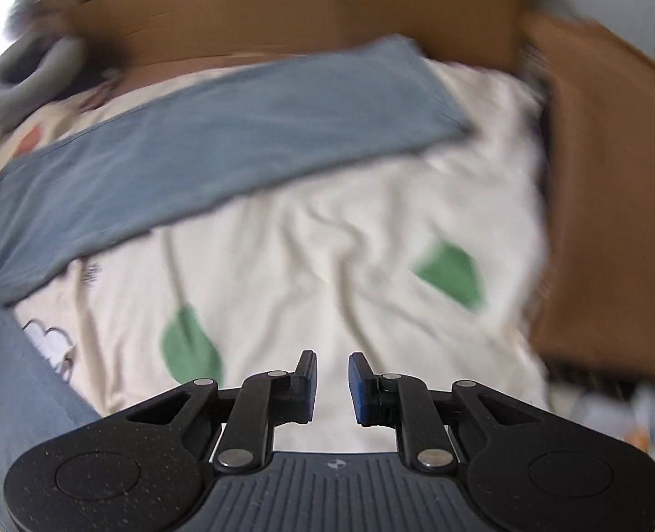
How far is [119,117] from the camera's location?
44.5 cm

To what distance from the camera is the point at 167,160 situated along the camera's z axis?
37.2cm

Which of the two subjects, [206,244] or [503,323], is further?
[206,244]

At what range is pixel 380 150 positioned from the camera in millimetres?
320

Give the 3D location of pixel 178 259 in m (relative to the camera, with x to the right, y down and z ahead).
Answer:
(-0.144, -0.008, 0.311)

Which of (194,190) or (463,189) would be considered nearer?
(463,189)

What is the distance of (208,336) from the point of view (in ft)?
0.89

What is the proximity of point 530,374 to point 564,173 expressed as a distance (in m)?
0.14

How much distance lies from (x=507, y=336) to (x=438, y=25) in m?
0.40

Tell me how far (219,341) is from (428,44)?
46.2 cm

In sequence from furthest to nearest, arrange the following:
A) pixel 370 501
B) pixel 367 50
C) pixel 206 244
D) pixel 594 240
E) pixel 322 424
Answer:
pixel 367 50 > pixel 206 244 > pixel 322 424 > pixel 594 240 > pixel 370 501

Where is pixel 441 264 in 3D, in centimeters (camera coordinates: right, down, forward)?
(9.1, -0.2, 26.5)

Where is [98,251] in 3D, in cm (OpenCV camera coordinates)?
(-27.1, -2.0, 34.0)

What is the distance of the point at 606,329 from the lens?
0.17 m

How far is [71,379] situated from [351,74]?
48.0 centimetres

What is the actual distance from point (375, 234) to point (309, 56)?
31.0cm

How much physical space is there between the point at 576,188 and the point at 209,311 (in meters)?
0.30

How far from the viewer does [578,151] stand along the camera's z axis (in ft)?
0.56

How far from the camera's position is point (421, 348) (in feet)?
0.78

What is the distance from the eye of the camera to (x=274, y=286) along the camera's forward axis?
0.919 feet

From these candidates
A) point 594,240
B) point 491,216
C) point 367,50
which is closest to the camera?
point 594,240

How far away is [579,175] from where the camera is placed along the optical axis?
17.2 cm

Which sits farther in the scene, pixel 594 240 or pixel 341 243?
pixel 341 243
